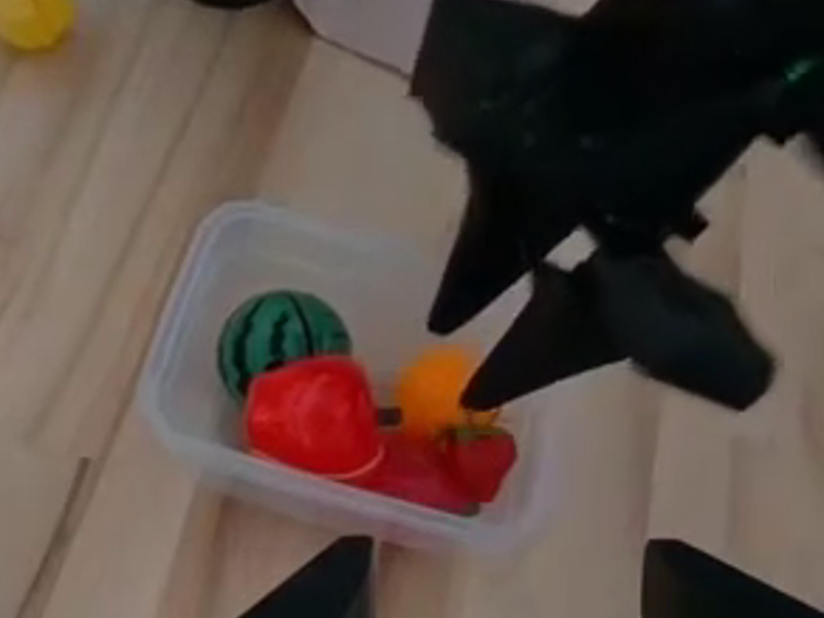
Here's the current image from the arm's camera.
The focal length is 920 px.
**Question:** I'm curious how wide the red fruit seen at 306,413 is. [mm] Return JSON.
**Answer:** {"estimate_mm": 53}

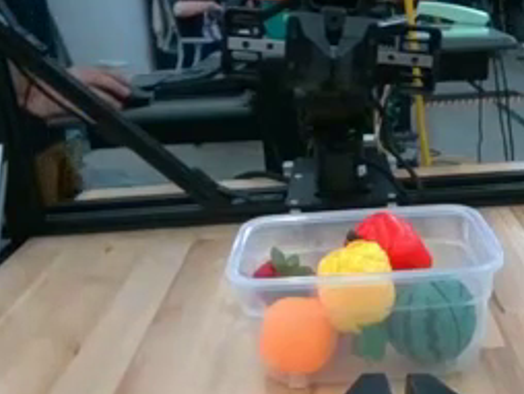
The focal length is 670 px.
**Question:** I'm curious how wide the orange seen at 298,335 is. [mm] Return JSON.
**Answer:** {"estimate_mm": 48}

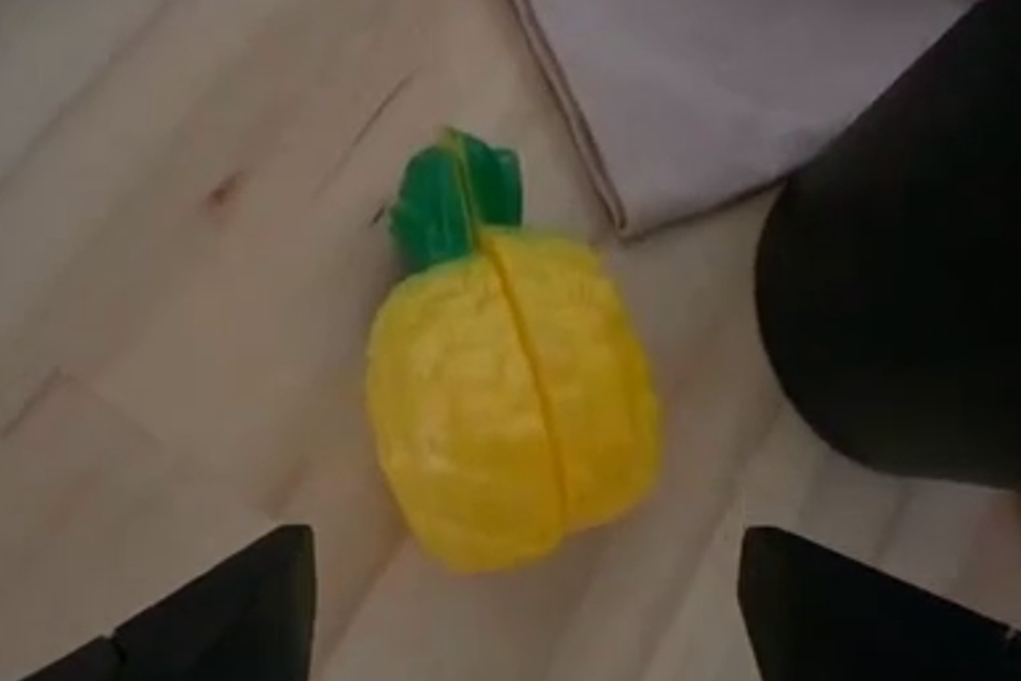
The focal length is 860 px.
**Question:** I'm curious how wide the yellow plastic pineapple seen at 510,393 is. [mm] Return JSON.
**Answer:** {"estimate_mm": 43}

